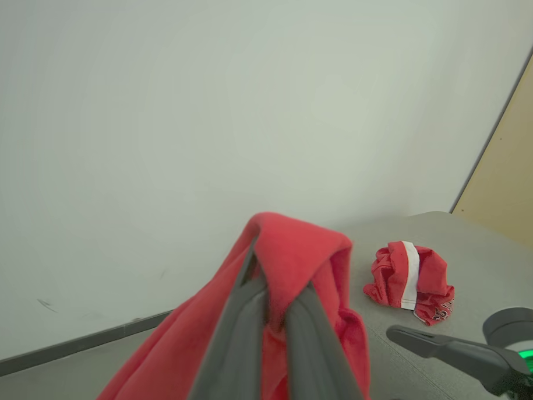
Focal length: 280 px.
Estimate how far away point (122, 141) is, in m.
0.59
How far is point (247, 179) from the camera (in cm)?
82.3
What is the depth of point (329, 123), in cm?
91.3
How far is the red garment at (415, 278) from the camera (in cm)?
55.6
